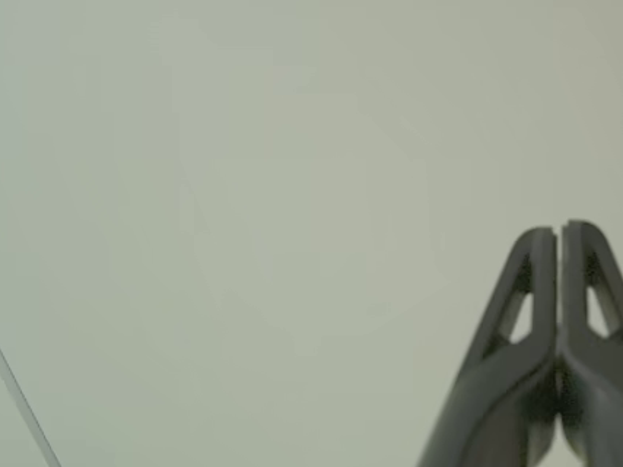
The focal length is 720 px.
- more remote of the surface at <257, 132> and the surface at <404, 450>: surface at <404, 450>
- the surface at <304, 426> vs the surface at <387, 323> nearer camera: surface at <387, 323>
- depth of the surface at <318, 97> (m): 0.784
